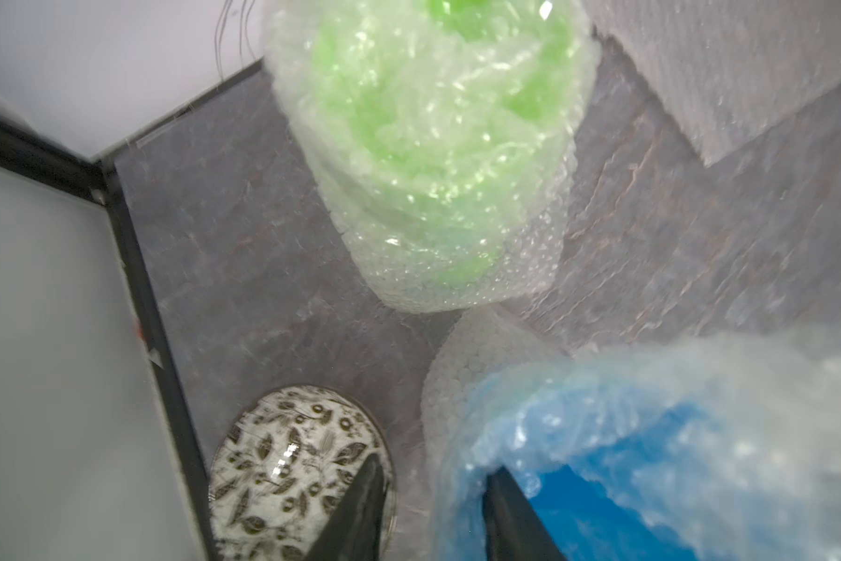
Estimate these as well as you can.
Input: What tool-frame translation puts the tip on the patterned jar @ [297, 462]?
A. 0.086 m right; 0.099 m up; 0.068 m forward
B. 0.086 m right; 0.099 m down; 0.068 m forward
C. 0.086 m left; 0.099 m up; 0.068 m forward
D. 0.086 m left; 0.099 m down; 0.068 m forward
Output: D
